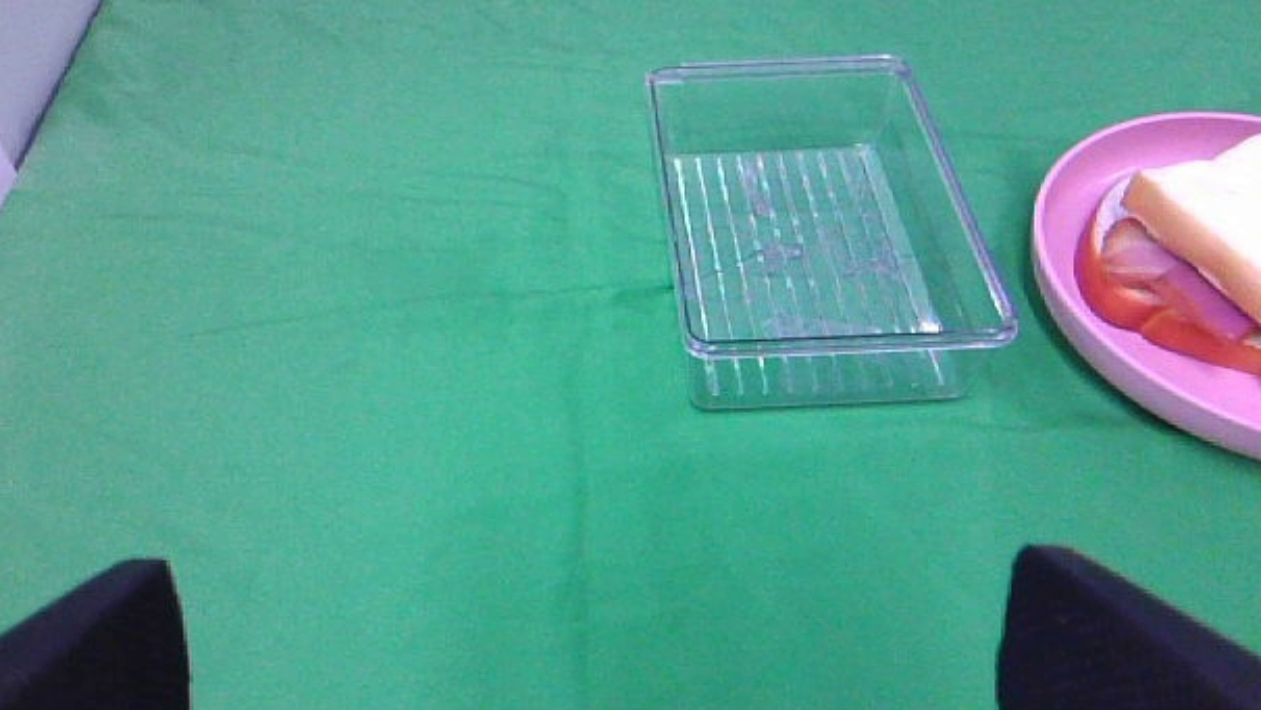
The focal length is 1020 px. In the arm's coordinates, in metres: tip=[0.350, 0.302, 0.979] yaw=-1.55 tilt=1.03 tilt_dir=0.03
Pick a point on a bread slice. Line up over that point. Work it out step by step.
Bread slice: pixel (1199, 207)
Going straight down, the gripper lands: below the image
Offset right in the image ≈ 0.257 m
Offset up in the image ≈ 0.265 m
Image right, in the arm's axes = (cos(yaw), sin(yaw)) = (cos(-1.55), sin(-1.55)) = (0.021, -1.000)
Image up, in the arm's axes = (-sin(yaw), cos(yaw)) = (1.000, 0.021)
Move = offset right × image right + offset up × image up = 0.257 × (0.021, -1.000) + 0.265 × (1.000, 0.021) = (0.270, -0.251) m
Goal = tip + move = (0.350, 0.302) + (0.270, -0.251) = (0.620, 0.051) m
Length of the move = √(0.270² + (-0.251)²) = 0.369 m
Lined up before the move (within 0.02 m)? 0.369 ≥ 0.02, so no
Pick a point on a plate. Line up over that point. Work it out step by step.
Plate: pixel (1212, 400)
Going straight down, the gripper lands: below the image
Offset right in the image ≈ 0.266 m
Offset up in the image ≈ 0.206 m
Image right, in the arm's axes = (cos(yaw), sin(yaw)) = (cos(-1.55), sin(-1.55)) = (0.021, -1.000)
Image up, in the arm's axes = (-sin(yaw), cos(yaw)) = (1.000, 0.021)
Move = offset right × image right + offset up × image up = 0.266 × (0.021, -1.000) + 0.206 × (1.000, 0.021) = (0.212, -0.262) m
Goal = tip + move = (0.350, 0.302) + (0.212, -0.262) = (0.562, 0.040) m
Length of the move = √(0.212² + (-0.262)²) = 0.337 m
Lined up before the move (within 0.02 m)? 0.337 ≥ 0.02, so no
